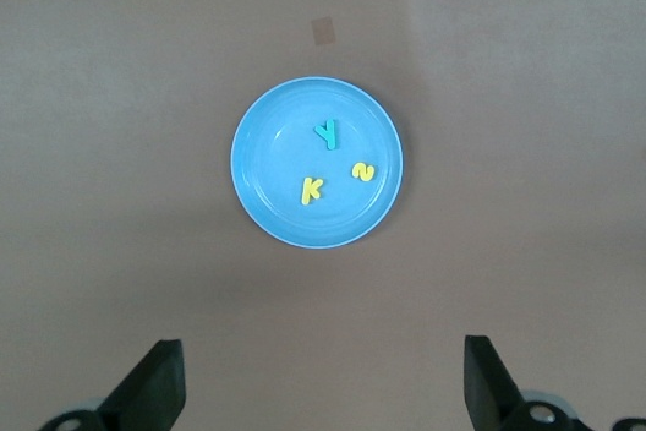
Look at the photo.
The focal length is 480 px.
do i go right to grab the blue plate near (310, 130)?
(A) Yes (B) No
B
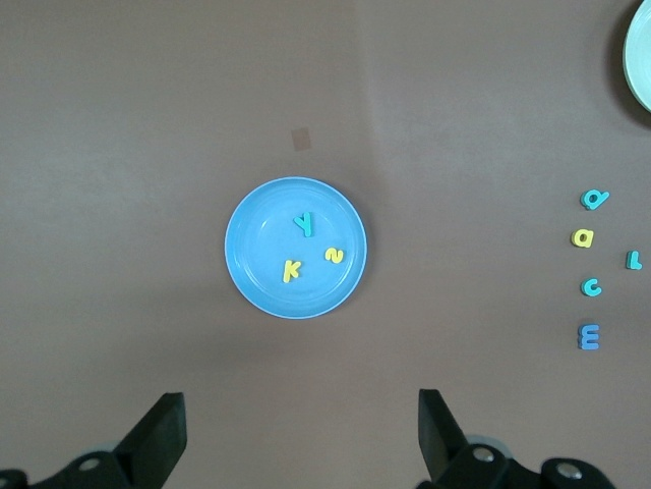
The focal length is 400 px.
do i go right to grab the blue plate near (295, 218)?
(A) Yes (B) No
B
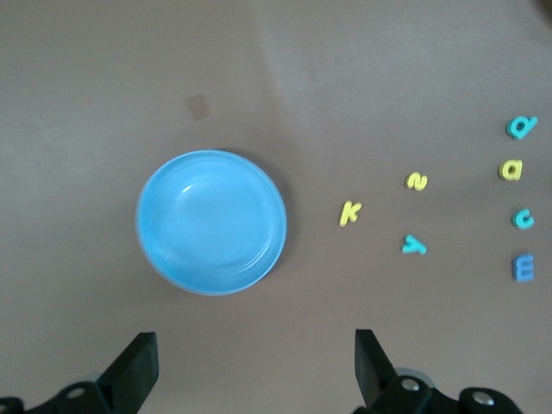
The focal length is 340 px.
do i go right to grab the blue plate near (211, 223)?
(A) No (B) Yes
A
